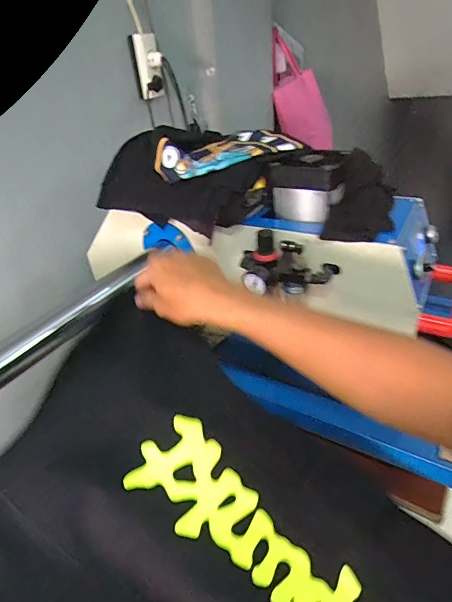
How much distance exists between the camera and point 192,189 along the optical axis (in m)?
0.585

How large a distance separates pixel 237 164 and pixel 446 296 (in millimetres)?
479

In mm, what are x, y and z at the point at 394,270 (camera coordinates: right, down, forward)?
(228, -41, 508)

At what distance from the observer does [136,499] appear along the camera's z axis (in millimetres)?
391

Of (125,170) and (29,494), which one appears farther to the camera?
(125,170)

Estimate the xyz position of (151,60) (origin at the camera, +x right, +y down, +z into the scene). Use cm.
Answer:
(-18.9, -61.0, 95.4)

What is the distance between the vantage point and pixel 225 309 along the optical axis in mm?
377

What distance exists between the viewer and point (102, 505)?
1.236 ft

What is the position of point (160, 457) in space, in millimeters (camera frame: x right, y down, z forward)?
(-73, 177, 424)

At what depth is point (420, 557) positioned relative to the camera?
44.7cm

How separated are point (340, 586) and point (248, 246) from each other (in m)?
0.458

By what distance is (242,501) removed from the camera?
424 mm

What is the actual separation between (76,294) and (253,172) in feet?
1.744

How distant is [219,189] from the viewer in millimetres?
571

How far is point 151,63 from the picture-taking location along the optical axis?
959 mm

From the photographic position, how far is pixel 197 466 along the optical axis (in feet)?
1.421

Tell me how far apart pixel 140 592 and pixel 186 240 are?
19.70 inches

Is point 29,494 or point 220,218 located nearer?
point 29,494

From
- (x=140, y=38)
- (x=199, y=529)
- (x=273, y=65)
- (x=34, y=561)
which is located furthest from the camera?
(x=273, y=65)

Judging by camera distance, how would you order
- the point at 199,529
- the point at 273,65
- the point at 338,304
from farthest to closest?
1. the point at 273,65
2. the point at 338,304
3. the point at 199,529

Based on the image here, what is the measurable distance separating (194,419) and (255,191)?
0.366m

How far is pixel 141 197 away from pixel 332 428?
484 mm

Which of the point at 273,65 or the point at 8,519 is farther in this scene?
the point at 273,65
